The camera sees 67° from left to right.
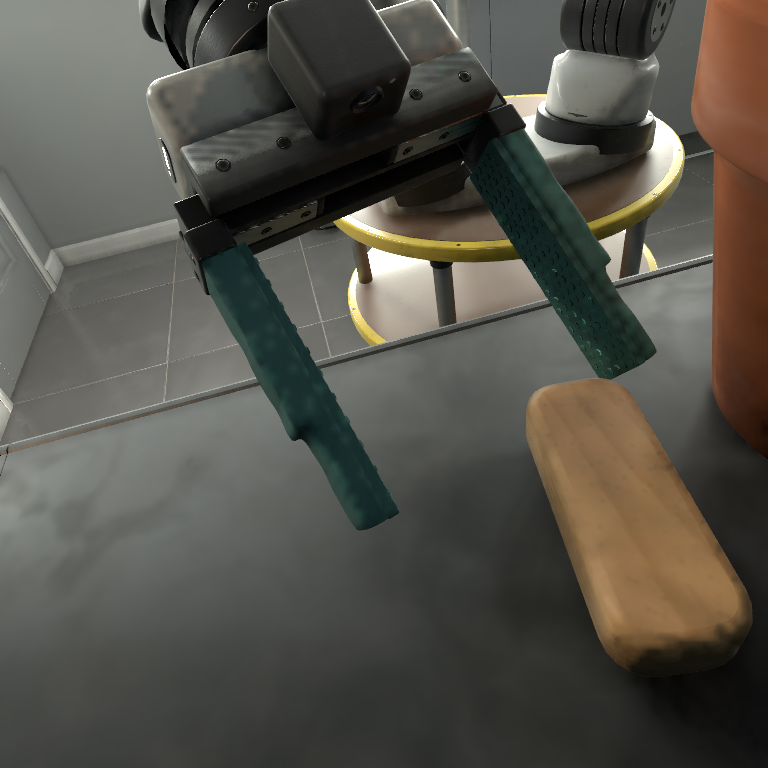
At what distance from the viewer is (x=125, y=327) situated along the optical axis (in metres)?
2.438

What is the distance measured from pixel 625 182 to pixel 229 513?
80.4cm

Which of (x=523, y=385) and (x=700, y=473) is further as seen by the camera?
(x=523, y=385)

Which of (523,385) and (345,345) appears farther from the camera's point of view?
(345,345)

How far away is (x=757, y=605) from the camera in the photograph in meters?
0.172

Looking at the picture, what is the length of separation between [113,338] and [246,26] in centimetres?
244.6

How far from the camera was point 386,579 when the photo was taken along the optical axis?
0.197 meters

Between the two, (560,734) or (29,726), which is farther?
(29,726)

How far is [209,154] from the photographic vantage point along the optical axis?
17.9 cm

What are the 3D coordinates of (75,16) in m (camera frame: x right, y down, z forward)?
(-1.227, -1.462, 2.320)

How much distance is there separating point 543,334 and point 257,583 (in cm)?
16.8

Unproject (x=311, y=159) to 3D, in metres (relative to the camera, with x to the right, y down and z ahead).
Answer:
(-0.023, -0.071, 0.185)

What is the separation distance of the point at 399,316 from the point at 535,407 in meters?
0.874

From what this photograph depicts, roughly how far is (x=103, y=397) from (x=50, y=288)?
975 millimetres

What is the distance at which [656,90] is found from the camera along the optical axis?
8.055ft

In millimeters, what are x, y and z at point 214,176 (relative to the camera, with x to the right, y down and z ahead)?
(-51, -63, 177)

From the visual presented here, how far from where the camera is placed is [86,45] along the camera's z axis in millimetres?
2388

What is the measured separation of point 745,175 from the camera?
0.155 meters

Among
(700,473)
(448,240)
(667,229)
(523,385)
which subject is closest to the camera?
(700,473)

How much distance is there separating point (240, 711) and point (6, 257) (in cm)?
282.0

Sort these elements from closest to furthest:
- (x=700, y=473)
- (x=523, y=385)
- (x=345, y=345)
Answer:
(x=700, y=473) → (x=523, y=385) → (x=345, y=345)

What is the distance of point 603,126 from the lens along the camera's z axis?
826 millimetres

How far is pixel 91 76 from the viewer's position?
246.0cm
